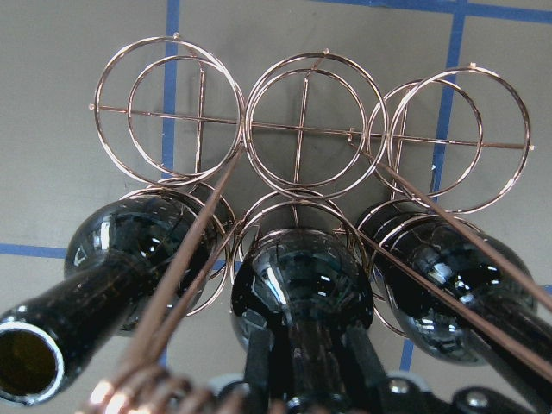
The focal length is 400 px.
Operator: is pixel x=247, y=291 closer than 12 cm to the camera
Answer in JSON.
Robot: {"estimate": false}
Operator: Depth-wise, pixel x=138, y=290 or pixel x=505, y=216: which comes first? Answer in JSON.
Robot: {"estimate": "pixel x=138, y=290"}
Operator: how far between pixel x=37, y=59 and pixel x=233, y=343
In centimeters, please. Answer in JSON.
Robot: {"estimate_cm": 30.7}
